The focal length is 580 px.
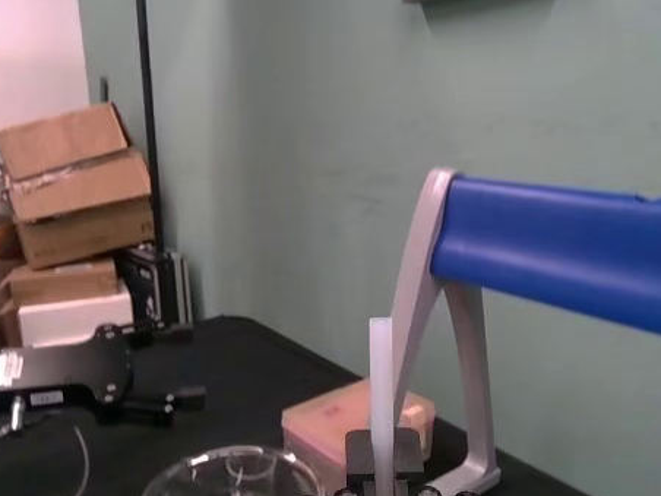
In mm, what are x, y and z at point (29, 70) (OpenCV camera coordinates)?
(-1214, -716, 2337)

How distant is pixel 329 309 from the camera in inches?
48.07

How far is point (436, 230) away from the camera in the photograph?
387 mm

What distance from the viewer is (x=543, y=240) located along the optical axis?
0.332 meters

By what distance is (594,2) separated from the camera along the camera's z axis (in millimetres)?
663

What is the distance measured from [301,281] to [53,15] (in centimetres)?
180.0

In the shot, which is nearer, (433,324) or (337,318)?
(433,324)

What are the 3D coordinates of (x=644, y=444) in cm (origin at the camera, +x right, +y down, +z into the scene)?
(38.7, 24.2, 69.7)

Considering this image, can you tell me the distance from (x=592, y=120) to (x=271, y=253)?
85.6 cm

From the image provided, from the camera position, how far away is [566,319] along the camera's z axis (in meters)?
0.759

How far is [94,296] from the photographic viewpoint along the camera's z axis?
172.2 centimetres

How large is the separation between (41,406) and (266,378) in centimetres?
31.6

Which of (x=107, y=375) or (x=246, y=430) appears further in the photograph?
(x=246, y=430)

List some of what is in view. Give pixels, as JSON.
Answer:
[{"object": "rod", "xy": [380, 379]}]

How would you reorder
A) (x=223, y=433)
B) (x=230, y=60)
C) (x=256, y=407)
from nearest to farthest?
(x=223, y=433) < (x=256, y=407) < (x=230, y=60)

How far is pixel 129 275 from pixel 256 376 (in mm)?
1274

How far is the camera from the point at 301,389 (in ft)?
2.202

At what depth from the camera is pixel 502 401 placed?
86.9 centimetres
